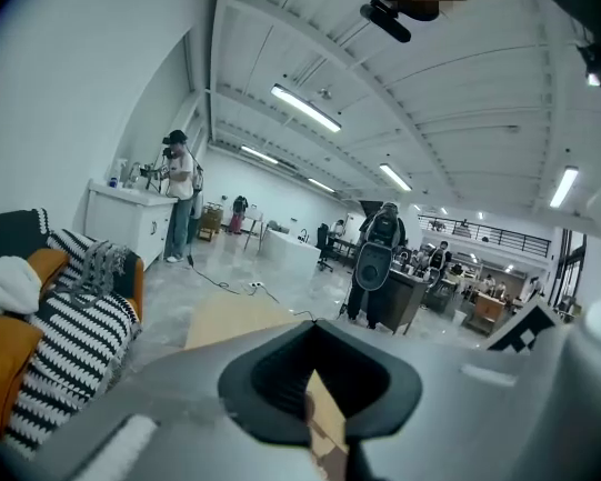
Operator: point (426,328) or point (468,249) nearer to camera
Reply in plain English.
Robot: That's point (426,328).
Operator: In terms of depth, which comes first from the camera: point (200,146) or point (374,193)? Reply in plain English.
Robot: That's point (200,146).
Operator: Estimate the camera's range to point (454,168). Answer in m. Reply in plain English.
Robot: Roughly 2.26m.
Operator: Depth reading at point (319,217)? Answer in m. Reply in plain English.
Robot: About 4.86m.
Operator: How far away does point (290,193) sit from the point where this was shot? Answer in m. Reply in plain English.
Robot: Approximately 4.66m.
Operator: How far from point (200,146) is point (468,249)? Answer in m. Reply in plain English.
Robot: Roughly 7.47m in a straight line.
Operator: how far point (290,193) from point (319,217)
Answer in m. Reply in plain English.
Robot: Around 1.07m, point to point.
